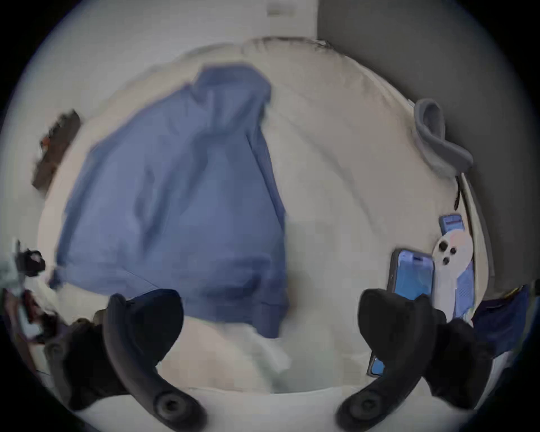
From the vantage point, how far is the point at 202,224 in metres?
0.193

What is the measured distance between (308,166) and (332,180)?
0.036 m

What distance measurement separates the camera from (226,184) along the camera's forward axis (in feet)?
0.669

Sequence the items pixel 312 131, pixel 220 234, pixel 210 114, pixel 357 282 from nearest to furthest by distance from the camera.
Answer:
pixel 357 282 < pixel 220 234 < pixel 312 131 < pixel 210 114

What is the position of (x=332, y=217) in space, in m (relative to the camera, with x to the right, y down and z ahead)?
(0.071, 0.001, 0.173)

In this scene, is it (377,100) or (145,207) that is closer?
(145,207)

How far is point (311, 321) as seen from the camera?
0.486ft

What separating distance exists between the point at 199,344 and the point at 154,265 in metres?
0.127

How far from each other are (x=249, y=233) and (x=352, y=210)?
0.411 feet

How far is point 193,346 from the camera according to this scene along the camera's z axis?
0.157 m

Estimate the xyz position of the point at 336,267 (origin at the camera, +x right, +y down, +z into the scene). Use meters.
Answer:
(0.071, 0.054, 0.157)

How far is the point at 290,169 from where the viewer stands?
0.650ft

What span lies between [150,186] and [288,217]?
0.231 metres

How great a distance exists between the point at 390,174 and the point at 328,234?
0.140m

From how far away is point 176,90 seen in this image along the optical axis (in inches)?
13.85

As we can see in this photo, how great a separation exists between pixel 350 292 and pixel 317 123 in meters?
0.249

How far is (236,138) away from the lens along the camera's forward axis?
0.764 ft

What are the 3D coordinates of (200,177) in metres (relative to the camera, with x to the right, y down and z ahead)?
(-0.102, -0.058, 0.216)

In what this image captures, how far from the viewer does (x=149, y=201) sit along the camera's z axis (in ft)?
0.683

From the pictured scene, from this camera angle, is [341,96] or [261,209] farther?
[341,96]

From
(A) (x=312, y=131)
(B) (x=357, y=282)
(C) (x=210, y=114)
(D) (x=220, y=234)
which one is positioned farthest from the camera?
(C) (x=210, y=114)

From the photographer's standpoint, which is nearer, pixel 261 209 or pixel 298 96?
pixel 261 209

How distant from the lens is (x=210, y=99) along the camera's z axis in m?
0.270
